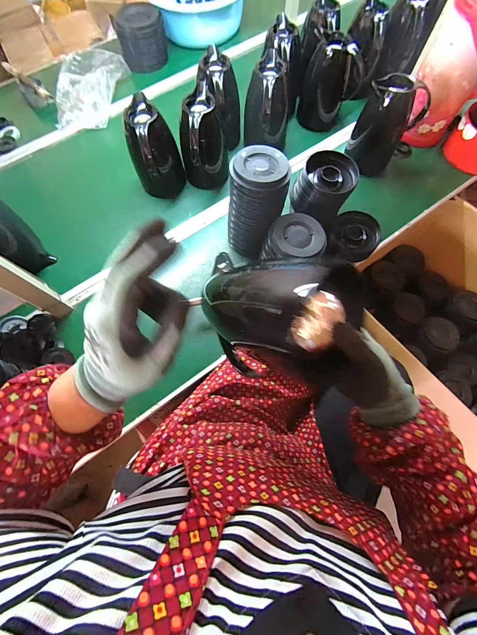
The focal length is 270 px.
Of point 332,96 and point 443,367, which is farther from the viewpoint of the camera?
point 443,367

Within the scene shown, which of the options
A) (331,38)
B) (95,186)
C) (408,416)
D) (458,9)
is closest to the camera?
(408,416)

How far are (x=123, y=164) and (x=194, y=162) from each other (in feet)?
1.463

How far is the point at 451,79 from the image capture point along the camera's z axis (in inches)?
27.32

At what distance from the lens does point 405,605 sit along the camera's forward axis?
0.213 metres

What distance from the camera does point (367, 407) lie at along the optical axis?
339mm

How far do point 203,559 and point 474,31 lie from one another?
1.052 meters

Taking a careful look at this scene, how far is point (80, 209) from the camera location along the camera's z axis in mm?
1012

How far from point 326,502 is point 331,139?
947mm

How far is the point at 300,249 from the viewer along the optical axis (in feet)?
1.862

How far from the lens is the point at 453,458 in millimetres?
295

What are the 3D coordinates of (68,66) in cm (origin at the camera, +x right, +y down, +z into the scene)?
(-58.1, -85.6, 93.6)

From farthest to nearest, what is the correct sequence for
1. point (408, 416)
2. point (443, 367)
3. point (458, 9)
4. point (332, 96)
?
point (443, 367) → point (332, 96) → point (458, 9) → point (408, 416)

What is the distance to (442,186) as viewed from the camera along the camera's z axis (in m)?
0.880

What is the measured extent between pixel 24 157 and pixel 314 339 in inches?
42.38

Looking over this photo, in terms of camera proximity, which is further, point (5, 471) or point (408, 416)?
point (408, 416)

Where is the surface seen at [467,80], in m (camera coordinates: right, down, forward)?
(0.567, -0.588, 0.679)

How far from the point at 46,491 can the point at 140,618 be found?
182 millimetres

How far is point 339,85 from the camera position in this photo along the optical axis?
780 mm

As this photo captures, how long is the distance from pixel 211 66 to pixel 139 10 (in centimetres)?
46.2

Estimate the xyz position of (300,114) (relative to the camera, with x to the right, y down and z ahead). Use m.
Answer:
(0.206, -0.670, 0.905)

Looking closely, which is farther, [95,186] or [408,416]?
[95,186]

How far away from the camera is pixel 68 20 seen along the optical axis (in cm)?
122.9
